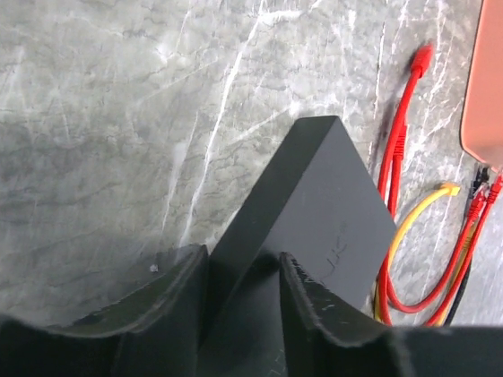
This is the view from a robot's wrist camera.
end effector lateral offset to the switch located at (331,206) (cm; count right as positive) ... +4
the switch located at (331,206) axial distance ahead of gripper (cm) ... 3
